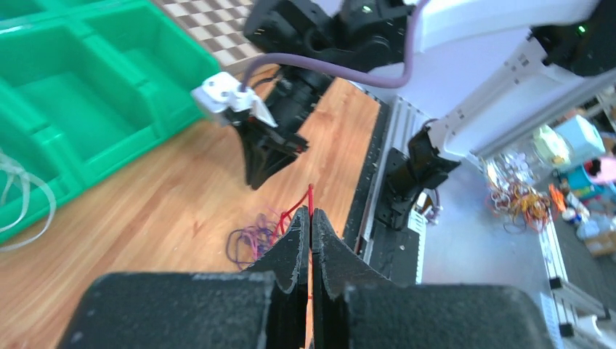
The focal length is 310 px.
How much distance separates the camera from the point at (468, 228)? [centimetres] 69.5 centimetres.
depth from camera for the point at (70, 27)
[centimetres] 38.0 centimetres.
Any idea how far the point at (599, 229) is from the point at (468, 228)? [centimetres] 298.2 centimetres.
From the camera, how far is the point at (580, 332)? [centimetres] 65.7 centimetres.
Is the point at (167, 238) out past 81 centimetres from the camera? No.
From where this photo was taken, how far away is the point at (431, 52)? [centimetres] 74.4 centimetres.
